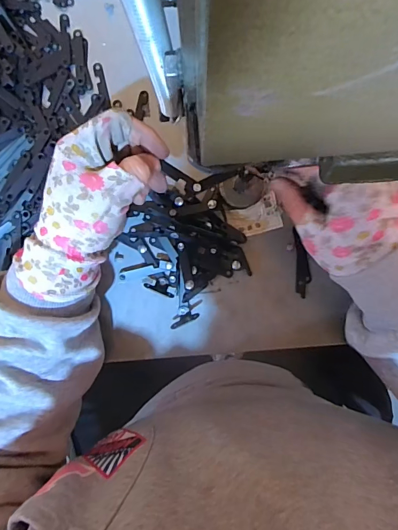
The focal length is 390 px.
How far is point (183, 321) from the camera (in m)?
0.358
